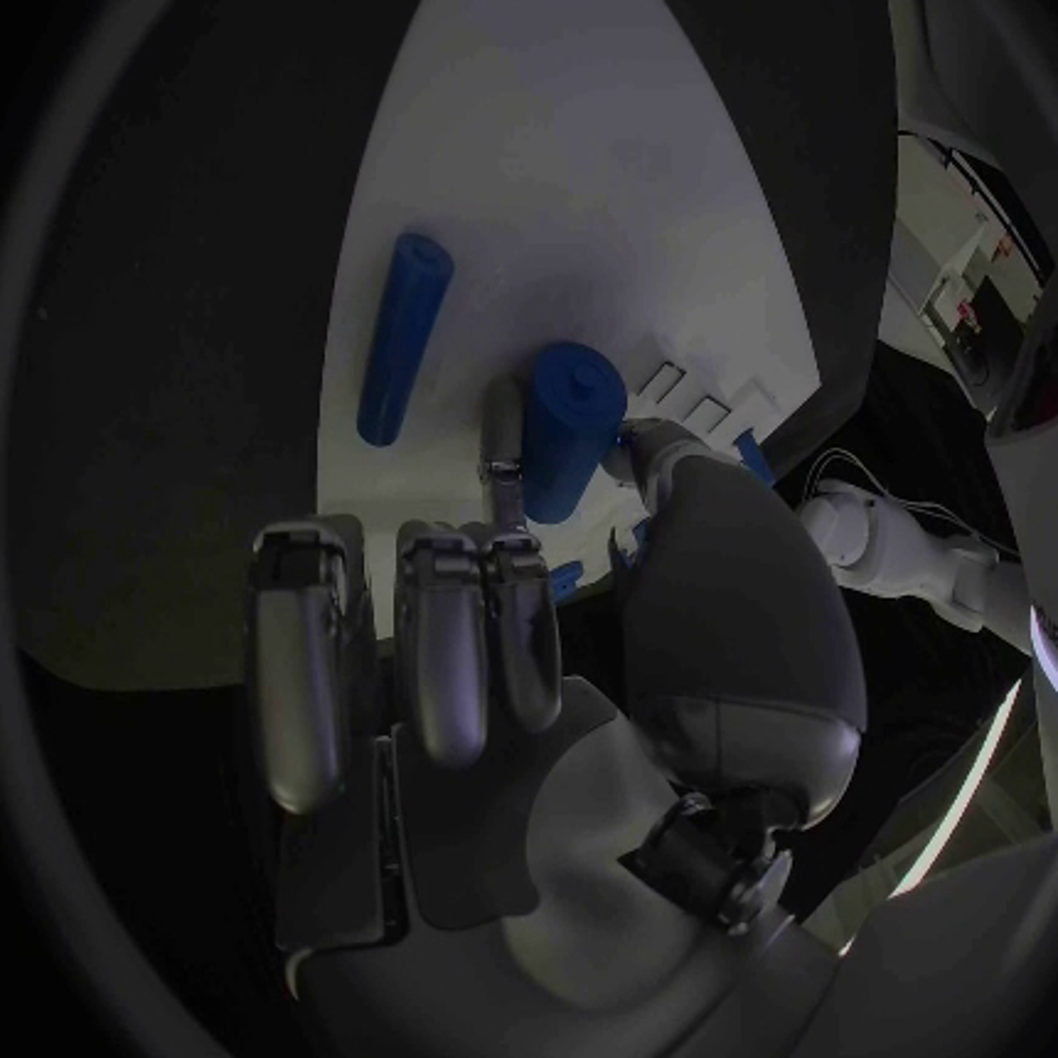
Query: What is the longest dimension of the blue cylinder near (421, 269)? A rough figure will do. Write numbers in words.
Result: fifty millimetres
